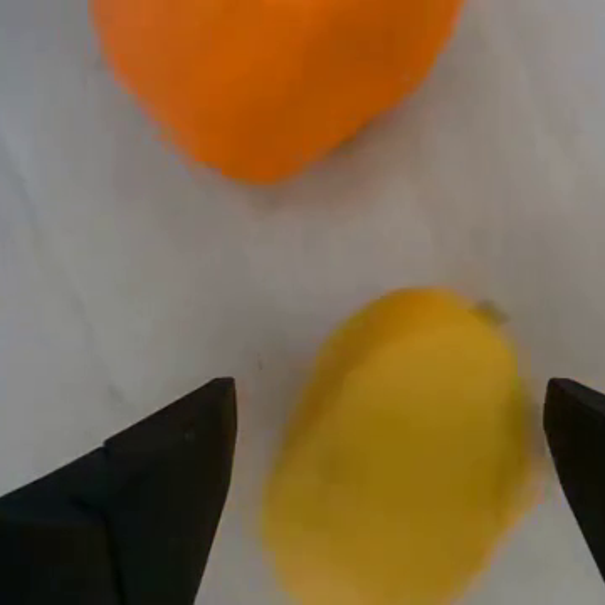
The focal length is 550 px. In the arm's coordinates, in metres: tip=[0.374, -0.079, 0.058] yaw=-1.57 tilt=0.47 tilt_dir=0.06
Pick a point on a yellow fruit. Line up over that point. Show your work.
Yellow fruit: at (400, 444)
Going straight down, the gripper lands at: (384, 402)
Offset right in the picture ≈ 0.003 m
Offset up in the picture ≈ -0.009 m
Picture right, in the arm's axes = (cos(yaw), sin(yaw)) = (cos(-1.57), sin(-1.57)) = (0.001, -1.000)
Picture up, in the arm's axes = (-sin(yaw), cos(yaw)) = (1.000, 0.001)
Move = offset right × picture right + offset up × picture up = 0.003 × (0.001, -1.000) + (-0.009) × (1.000, 0.001) = (-0.009, -0.003) m
Goal = tip + move = (0.374, -0.079) + (-0.009, -0.003) = (0.365, -0.082) m
Distance to move = √((-0.009)² + (-0.003)²) = 0.009 m
Lined up to begin with (within 0.02 m)? 0.009 < 0.02, so yes
